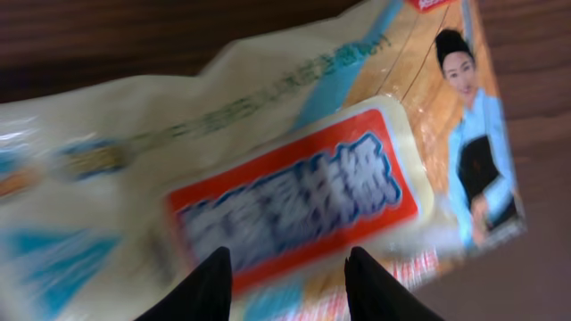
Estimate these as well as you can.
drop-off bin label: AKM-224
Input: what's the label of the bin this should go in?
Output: it should go in the bin labelled AKM-224.
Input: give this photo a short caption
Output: blurry printed packet on a dark surface
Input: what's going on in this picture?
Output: a blurry close-up shows a shiny packet with a red label and a picture of a person in blue, lying on a dark brown surface with dark gripper tips at the bottom edge.
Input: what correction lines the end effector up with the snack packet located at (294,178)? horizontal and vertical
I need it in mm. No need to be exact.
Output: right by 4 mm, then up by 21 mm
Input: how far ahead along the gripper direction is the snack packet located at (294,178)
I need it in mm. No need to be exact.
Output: ~20 mm
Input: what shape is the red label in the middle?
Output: it's a rectangle with rounded corners.
